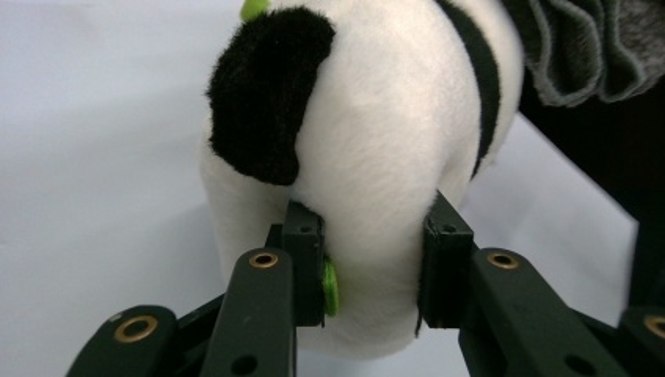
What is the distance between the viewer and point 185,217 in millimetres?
186

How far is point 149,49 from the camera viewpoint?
24.3 centimetres

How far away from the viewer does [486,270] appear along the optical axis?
0.219 feet

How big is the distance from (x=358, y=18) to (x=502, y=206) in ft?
0.940

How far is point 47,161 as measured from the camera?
0.562ft

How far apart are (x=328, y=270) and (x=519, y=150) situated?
16.09 inches

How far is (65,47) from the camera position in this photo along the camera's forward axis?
212mm

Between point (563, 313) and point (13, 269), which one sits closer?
point (563, 313)

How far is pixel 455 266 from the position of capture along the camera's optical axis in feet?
0.255

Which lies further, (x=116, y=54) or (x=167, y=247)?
(x=116, y=54)

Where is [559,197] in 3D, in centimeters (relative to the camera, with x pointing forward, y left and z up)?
(39.6, -26.5, -1.0)

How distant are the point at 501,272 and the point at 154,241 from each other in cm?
16.3

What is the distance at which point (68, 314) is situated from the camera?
141mm

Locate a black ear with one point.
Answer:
[267, 95]

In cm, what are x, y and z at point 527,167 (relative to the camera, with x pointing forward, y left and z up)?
(40.3, -23.2, 2.5)

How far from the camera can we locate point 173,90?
0.231 meters

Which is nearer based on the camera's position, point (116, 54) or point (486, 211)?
point (116, 54)

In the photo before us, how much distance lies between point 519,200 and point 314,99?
0.327 meters
